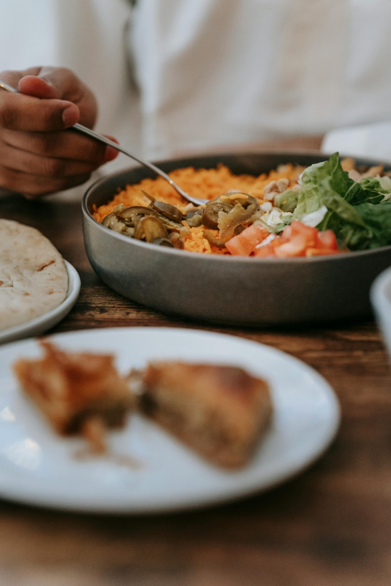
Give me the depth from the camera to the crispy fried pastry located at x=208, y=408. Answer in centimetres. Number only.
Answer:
39.9
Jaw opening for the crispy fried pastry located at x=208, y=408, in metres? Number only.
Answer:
0.044
